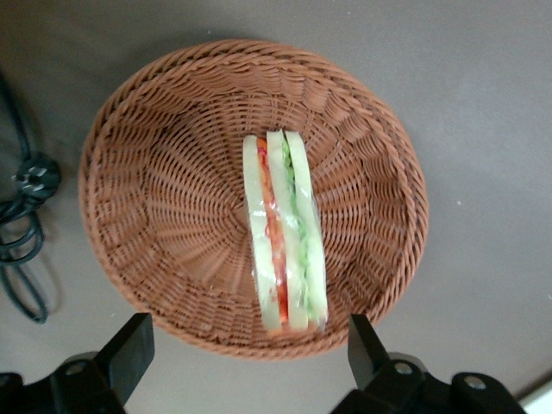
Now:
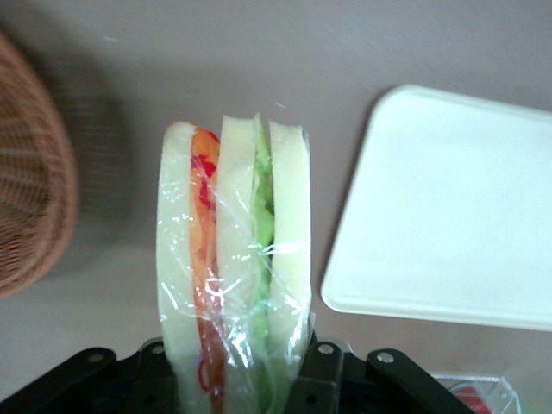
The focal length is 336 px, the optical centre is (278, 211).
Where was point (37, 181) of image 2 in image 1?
hidden
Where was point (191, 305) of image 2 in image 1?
moved
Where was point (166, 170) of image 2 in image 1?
moved
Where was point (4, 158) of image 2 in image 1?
hidden
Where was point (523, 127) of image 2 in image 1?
out of view
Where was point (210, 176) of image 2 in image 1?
moved
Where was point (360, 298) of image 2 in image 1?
out of view
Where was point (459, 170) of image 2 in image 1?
out of view
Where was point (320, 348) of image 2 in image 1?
on the gripper
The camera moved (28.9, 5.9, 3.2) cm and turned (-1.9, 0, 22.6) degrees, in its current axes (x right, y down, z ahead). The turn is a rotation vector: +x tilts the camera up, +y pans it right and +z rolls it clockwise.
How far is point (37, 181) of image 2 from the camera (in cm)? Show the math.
Match in image 1: hidden, so can't triangulate
Depth by eye ≈ 30.9 cm
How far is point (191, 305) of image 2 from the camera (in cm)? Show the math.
Match in image 1: it moved, so can't triangulate
Depth by eye ≈ 11.5 cm
